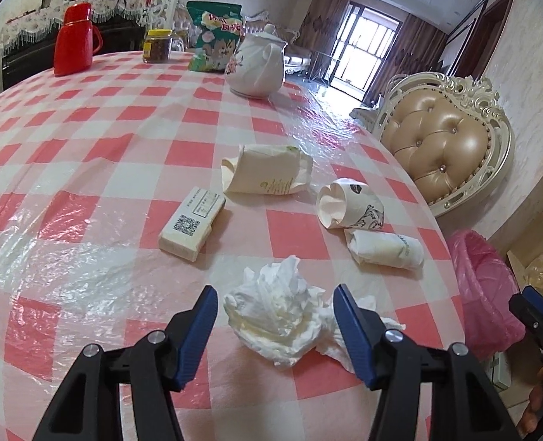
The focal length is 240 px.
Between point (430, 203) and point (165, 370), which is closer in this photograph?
point (165, 370)

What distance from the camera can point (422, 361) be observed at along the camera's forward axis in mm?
59

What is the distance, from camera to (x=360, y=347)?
7.5 cm

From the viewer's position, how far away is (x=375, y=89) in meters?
4.188

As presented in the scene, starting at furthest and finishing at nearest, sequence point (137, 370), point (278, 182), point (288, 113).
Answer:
point (288, 113)
point (278, 182)
point (137, 370)

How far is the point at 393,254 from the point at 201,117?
329 mm

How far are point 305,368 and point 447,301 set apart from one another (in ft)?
0.674

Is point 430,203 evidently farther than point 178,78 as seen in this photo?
Yes

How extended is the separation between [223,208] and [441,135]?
66.2 centimetres

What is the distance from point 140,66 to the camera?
499 millimetres

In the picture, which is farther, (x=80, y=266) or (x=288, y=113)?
(x=288, y=113)

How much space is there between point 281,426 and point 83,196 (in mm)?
255

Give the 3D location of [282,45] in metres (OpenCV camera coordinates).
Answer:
(0.021, -0.358, 0.391)

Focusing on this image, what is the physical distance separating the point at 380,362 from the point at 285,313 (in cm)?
6.7

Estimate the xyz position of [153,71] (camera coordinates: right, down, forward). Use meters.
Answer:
(-0.309, -0.393, 0.481)

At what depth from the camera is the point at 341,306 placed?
10.4cm

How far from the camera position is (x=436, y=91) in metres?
0.587

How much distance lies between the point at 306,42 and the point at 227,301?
6.040m

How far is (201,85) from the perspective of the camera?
448 mm

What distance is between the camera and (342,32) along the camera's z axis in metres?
3.966

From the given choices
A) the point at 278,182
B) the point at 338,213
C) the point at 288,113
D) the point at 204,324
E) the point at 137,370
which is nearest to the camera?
the point at 137,370

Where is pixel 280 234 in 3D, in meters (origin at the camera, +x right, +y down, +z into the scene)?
(0.008, 0.012, 0.219)

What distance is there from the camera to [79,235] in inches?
6.06
